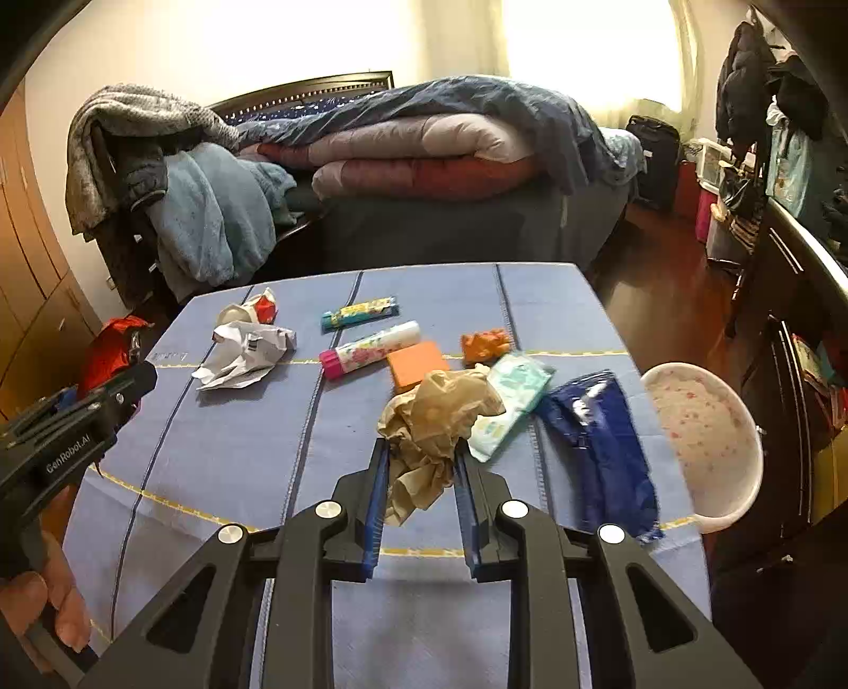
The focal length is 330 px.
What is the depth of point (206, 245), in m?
0.535
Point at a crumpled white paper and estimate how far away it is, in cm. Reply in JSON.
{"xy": [244, 355], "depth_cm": 26.5}
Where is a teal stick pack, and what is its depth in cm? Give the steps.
Position in the image: (361, 313)
Edges: (321, 323), (397, 304)
Size in the image = √((397 - 321)² + (323 - 304)²) = 78 px
Actual size ≈ 7.9 cm
Distance = focal length · actual size / size in the image = 330 · 7.9 / 78 = 33.4 cm
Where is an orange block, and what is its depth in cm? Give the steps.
Position in the image: (414, 363)
Edges: (392, 375), (441, 353)
Size in the image = √((441 - 392)² + (375 - 353)²) = 54 px
Actual size ≈ 3.8 cm
Distance = focal length · actual size / size in the image = 330 · 3.8 / 54 = 23.2 cm
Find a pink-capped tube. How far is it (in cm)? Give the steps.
Position in the image: (371, 350)
Edges: (322, 368), (419, 332)
Size in the image = √((419 - 322)² + (368 - 332)²) = 103 px
Actual size ≈ 8.7 cm
Distance = focal length · actual size / size in the image = 330 · 8.7 / 103 = 27.9 cm
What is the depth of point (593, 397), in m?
0.205
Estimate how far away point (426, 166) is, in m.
0.526
